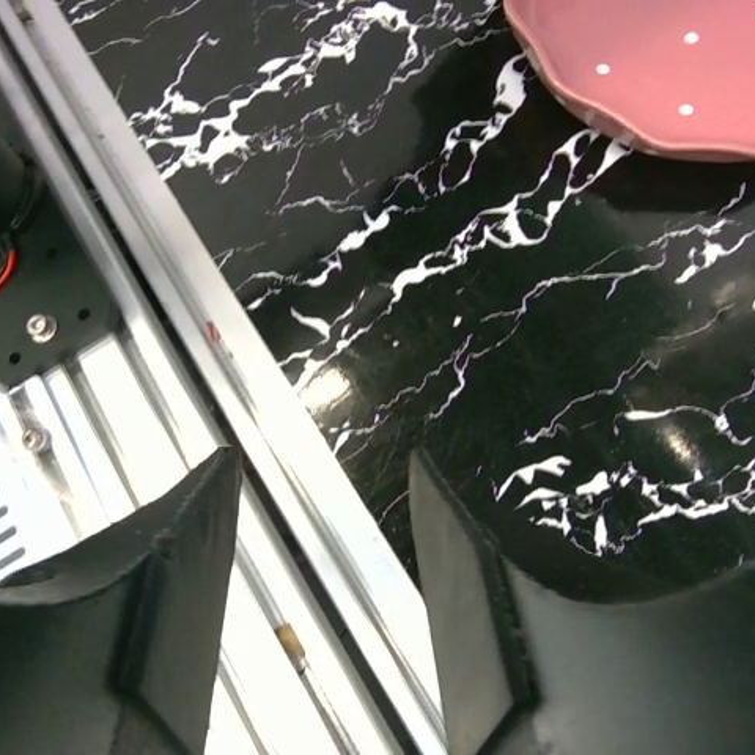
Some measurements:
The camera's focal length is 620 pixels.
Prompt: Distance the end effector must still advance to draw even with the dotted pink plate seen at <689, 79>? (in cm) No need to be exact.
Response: 22 centimetres

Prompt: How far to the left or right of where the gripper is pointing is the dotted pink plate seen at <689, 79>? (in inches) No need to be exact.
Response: right 7 inches

